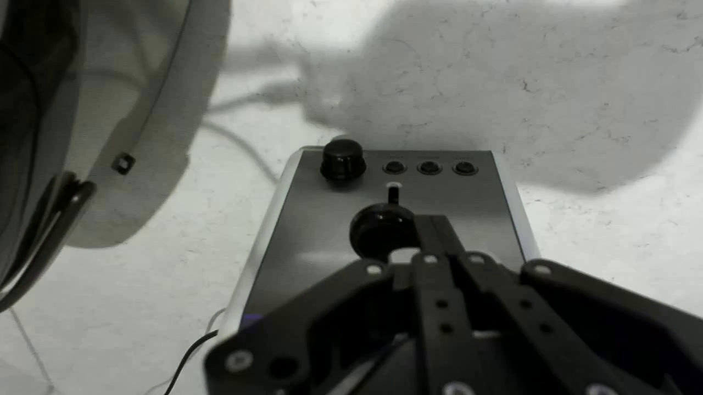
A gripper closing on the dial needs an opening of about 1.0 inches.
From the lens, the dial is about 9.6 inches away.
